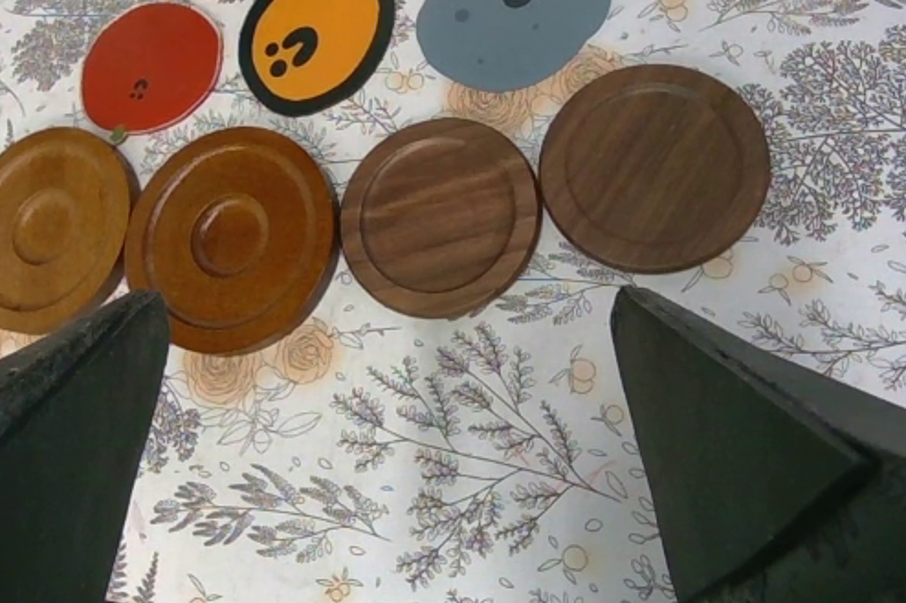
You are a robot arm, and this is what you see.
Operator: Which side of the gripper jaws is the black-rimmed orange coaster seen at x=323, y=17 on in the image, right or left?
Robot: left
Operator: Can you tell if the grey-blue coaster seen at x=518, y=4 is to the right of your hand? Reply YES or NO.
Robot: YES
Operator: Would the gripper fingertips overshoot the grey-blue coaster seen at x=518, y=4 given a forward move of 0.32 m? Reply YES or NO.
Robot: YES
